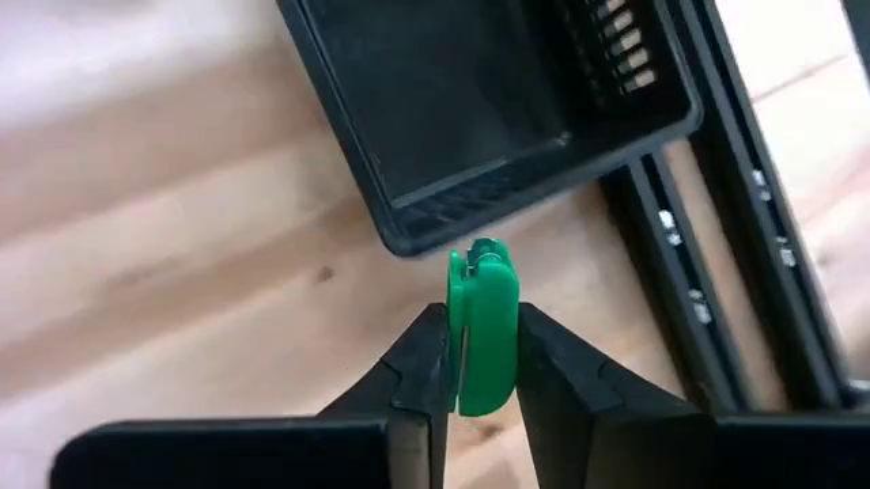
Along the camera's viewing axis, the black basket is 17.6 cm out.
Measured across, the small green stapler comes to 1.4 cm.
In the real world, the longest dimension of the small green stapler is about 4.0 cm.
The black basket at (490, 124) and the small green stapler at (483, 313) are 10.5 cm apart.
